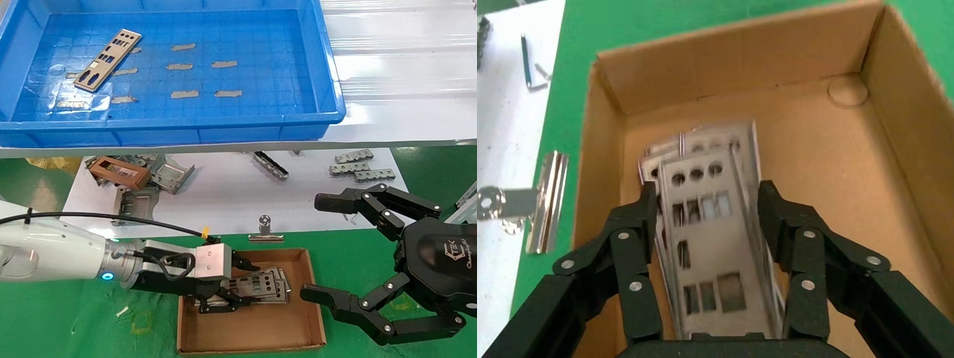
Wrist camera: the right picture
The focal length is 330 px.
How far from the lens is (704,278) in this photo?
159 millimetres

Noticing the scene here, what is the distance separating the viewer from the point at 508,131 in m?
0.398

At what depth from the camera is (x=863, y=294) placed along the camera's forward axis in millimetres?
106

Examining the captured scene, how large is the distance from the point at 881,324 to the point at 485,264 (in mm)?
372

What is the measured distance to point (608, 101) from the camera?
211 mm

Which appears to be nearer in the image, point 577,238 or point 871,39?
point 577,238

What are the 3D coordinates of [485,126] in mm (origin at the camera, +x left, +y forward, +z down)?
(307, 405, -69)

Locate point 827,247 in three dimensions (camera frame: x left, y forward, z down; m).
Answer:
(-0.040, 0.120, 0.025)

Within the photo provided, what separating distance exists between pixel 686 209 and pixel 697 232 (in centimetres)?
1.4

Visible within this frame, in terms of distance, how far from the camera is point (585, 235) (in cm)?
16.7

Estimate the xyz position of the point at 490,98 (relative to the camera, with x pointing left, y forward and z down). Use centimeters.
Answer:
(31.5, 42.7, -11.3)

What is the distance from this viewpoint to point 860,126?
21.5 centimetres

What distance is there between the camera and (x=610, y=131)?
21.0 centimetres

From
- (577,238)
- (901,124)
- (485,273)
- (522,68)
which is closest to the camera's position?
(577,238)

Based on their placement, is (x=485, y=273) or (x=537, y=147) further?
(x=537, y=147)

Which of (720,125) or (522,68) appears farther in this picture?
(522,68)

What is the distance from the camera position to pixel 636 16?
0.296 meters

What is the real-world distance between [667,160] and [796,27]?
0.110 meters

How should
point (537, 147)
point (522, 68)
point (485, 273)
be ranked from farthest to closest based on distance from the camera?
point (522, 68)
point (537, 147)
point (485, 273)

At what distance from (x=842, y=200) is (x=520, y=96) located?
42.9 centimetres

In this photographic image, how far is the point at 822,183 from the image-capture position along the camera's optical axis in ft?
0.659

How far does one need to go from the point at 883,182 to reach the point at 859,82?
0.242 ft

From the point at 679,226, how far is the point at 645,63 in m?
0.109
